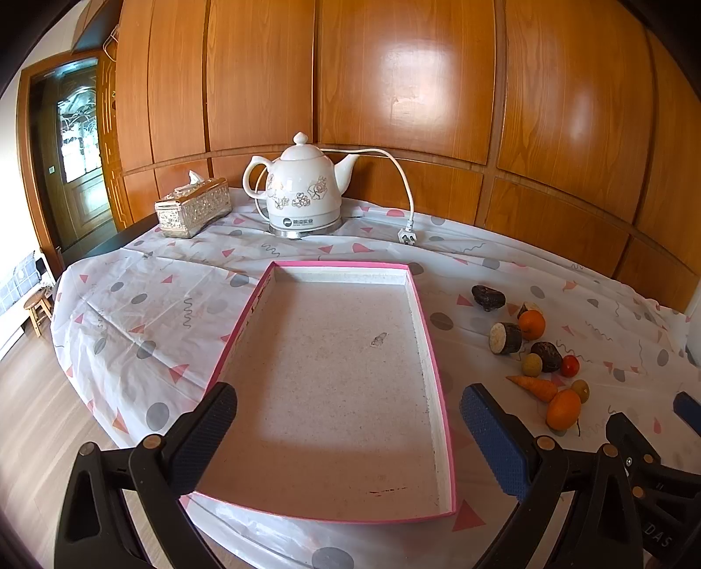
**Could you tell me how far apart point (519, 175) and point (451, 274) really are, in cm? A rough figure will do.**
Somewhere around 28 cm.

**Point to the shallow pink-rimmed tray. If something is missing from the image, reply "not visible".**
(414, 306)

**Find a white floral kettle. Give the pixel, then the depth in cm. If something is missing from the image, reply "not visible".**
(302, 187), 44 cm

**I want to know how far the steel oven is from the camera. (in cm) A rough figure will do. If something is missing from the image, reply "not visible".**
not visible

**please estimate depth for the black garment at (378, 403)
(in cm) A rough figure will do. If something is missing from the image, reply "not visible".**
not visible

